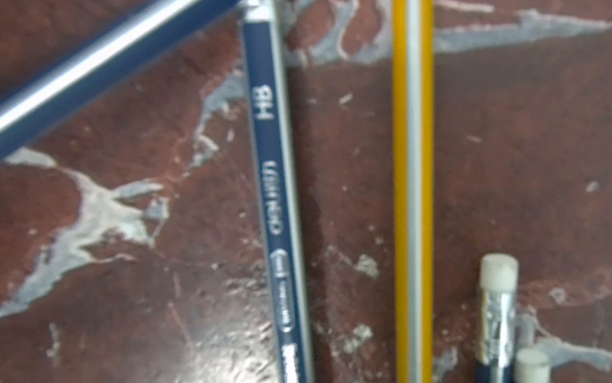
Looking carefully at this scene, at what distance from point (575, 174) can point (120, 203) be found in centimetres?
9.0

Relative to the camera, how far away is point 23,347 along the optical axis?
0.108 meters

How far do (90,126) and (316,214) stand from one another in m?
0.046

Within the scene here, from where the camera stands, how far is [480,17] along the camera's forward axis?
2.94 inches

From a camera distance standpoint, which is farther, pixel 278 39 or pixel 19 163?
pixel 19 163

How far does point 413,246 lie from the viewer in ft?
0.262

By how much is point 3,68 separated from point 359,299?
3.08 inches

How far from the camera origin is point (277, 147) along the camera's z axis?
0.082m

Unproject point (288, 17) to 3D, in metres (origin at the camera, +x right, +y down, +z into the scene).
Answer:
(-0.002, -0.029, 0.083)

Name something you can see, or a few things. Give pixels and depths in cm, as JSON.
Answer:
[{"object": "pencils", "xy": [411, 105], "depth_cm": 7.6}]

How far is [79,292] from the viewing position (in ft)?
0.337

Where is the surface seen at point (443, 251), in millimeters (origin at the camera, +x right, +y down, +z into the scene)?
(28, 11, 82)

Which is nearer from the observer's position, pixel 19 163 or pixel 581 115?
pixel 581 115

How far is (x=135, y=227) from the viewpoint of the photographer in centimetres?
9.7

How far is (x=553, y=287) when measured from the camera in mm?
78

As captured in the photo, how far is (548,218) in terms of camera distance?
76mm
